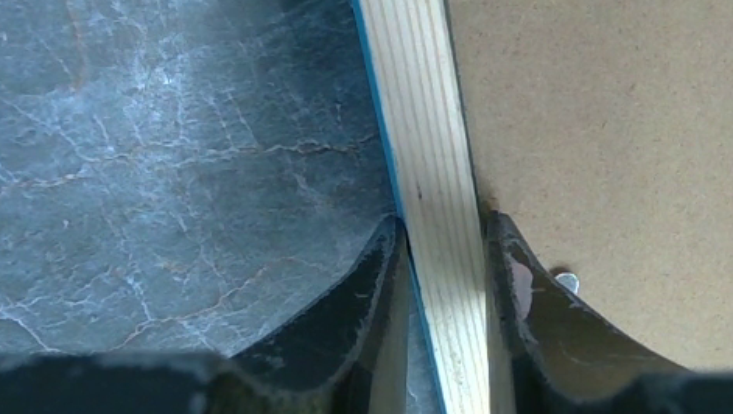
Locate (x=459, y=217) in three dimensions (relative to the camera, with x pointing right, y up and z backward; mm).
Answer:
(20, -2, -139)

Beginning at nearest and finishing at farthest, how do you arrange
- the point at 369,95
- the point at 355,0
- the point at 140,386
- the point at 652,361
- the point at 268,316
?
the point at 140,386
the point at 652,361
the point at 355,0
the point at 369,95
the point at 268,316

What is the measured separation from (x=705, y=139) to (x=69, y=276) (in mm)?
147

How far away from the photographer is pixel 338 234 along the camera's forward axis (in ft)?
0.517

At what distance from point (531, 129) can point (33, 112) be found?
0.101 meters

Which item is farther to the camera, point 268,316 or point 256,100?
point 268,316

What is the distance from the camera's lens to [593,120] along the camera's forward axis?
5.75 inches

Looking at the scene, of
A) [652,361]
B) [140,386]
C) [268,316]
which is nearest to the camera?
[140,386]

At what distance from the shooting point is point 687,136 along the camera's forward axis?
0.491 feet

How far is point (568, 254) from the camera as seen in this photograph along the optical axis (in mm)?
161

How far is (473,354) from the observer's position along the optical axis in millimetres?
78

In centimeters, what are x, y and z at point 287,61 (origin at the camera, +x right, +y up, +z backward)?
(-1.6, 3.0, -13.8)

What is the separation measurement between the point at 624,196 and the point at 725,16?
0.047m

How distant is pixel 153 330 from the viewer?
6.43 inches

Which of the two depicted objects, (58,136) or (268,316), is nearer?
(58,136)

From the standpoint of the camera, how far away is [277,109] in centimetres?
14.2

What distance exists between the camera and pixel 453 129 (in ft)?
0.436

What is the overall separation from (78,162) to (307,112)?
46mm

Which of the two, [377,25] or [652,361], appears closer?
[652,361]

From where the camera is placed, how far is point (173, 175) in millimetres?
146

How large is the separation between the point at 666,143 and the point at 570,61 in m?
0.033

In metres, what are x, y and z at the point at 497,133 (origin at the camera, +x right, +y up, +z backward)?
(0.029, 0.016, -0.145)

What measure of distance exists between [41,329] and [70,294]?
0.035 ft
